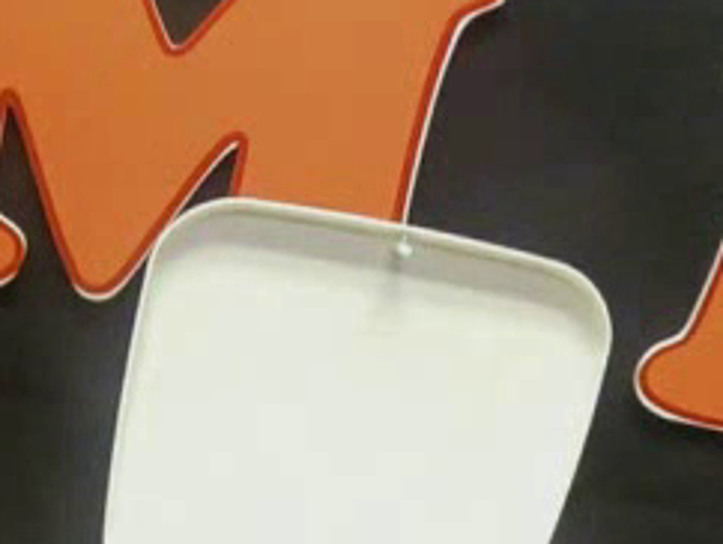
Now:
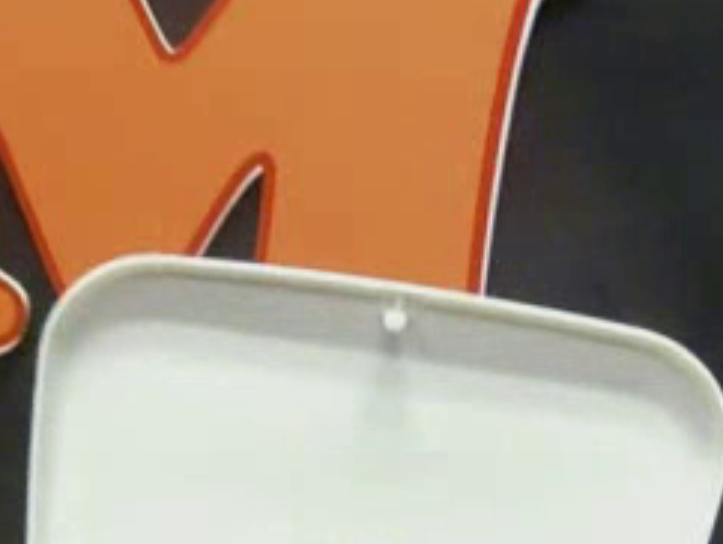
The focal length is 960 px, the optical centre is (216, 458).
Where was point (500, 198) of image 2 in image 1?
[416, 182]
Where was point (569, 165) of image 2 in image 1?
[467, 159]
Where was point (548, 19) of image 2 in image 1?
[465, 45]
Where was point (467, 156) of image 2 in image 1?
[394, 148]
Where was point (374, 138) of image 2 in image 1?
[325, 129]
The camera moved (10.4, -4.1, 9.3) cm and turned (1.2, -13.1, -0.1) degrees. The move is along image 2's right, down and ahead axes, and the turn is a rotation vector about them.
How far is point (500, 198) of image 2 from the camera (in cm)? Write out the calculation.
Match in image 1: (416, 182)
Lens distortion: too large to triangulate
Depth by eye ≈ 37.6 cm
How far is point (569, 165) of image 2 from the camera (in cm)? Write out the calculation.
Match in image 1: (467, 159)
Lens distortion: too large to triangulate
Depth by eye ≈ 36.2 cm
